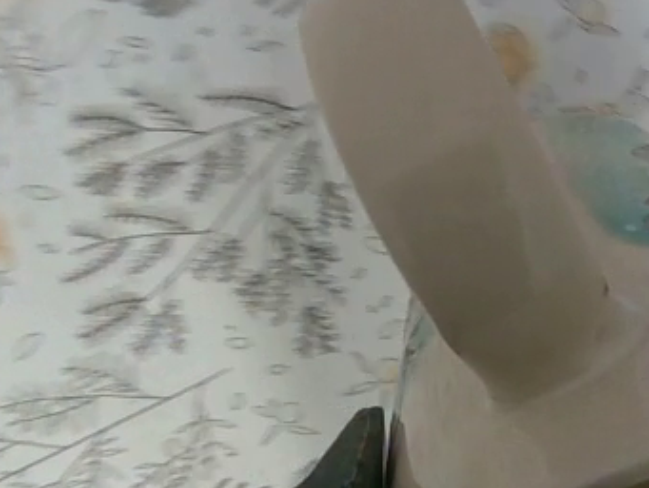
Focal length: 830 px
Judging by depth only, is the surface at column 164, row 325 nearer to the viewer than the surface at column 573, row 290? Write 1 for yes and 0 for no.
0
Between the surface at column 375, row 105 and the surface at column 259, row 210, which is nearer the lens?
The surface at column 375, row 105.
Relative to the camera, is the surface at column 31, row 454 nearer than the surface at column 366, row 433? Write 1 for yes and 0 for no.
0
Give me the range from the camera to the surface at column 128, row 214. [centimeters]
About 26.8 centimeters.
